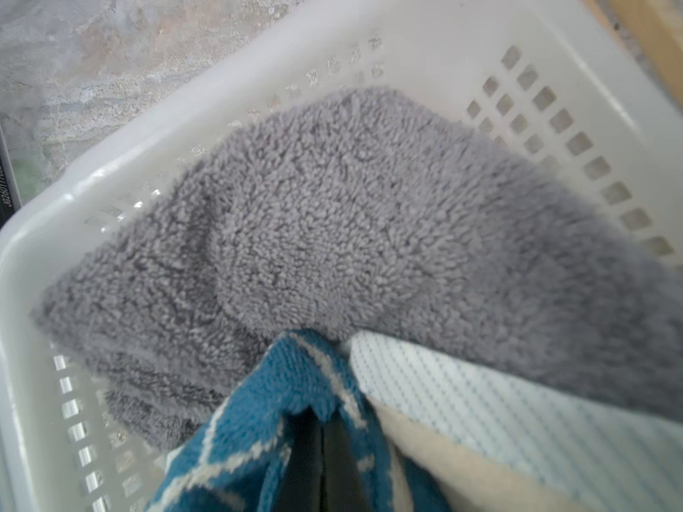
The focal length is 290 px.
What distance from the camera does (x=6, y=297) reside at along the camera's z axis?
0.12 meters

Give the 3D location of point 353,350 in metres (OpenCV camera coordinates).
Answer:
(0.003, 0.023, 0.077)

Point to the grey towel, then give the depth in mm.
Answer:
[357, 221], 67 mm

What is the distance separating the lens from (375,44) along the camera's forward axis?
0.13 m

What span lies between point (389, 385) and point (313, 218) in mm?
43

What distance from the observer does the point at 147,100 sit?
0.24 meters

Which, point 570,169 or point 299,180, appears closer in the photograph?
point 299,180

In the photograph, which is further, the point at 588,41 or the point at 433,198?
the point at 588,41

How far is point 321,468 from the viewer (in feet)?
0.20

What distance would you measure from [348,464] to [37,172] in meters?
0.36

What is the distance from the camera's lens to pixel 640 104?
0.10 m

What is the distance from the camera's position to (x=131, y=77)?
24.9cm

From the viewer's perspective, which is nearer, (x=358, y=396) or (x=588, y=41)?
(x=358, y=396)

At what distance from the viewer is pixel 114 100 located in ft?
0.81

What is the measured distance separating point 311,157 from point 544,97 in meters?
0.11

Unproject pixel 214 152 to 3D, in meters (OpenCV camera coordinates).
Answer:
(-0.032, -0.024, 0.070)

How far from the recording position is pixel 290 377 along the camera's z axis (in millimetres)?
73

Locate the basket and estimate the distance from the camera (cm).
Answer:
[24, 248], 11.9 cm

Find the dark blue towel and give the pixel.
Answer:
(286, 390)

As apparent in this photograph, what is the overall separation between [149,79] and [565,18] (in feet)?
0.97
